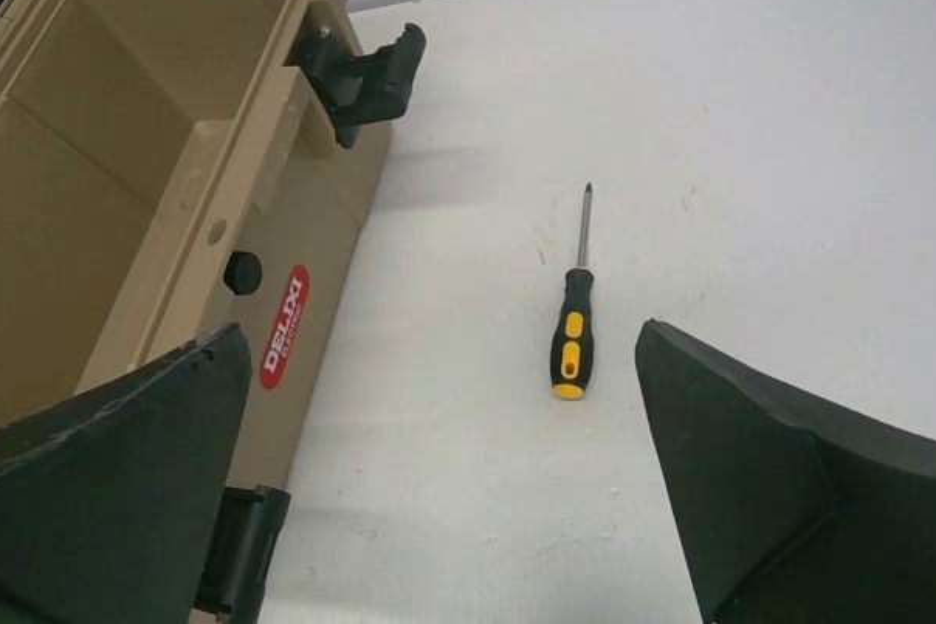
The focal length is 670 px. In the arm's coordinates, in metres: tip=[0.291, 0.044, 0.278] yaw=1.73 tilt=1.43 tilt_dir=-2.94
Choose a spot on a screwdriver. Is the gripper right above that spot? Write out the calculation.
Screwdriver: pixel (574, 341)
Where the gripper would land: (576, 528)
Offset right in the picture ≈ 0.012 m
Offset up in the picture ≈ 0.098 m
Picture right, in the arm's axes = (cos(yaw), sin(yaw)) = (cos(1.73), sin(1.73)) = (-0.159, 0.987)
Picture up, in the arm's axes = (-sin(yaw), cos(yaw)) = (-0.987, -0.159)
Move = offset right × picture right + offset up × picture up = 0.012 × (-0.159, 0.987) + 0.098 × (-0.987, -0.159) = (-0.099, -0.004) m
Goal = tip + move = (0.291, 0.044) + (-0.099, -0.004) = (0.192, 0.040) m
Length of the move = √((-0.099)² + (-0.004)²) = 0.099 m
Lined up (within 0.02 m)? 0.099 ≥ 0.02, so no
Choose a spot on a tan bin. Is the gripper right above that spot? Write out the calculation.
Tan bin: pixel (64, 132)
Where the gripper would land: (576, 528)
Offset right in the picture ≈ -0.322 m
Offset up in the picture ≈ 0.258 m
Picture right, in the arm's axes = (cos(yaw), sin(yaw)) = (cos(1.73), sin(1.73)) = (-0.159, 0.987)
Picture up, in the arm's axes = (-sin(yaw), cos(yaw)) = (-0.987, -0.159)
Move = offset right × picture right + offset up × picture up = -0.322 × (-0.159, 0.987) + 0.258 × (-0.987, -0.159) = (-0.203, -0.359) m
Goal = tip + move = (0.291, 0.044) + (-0.203, -0.359) = (0.088, -0.315) m
Length of the move = √((-0.203)² + (-0.359)²) = 0.412 m
Lined up (within 0.02 m)? 0.412 ≥ 0.02, so no
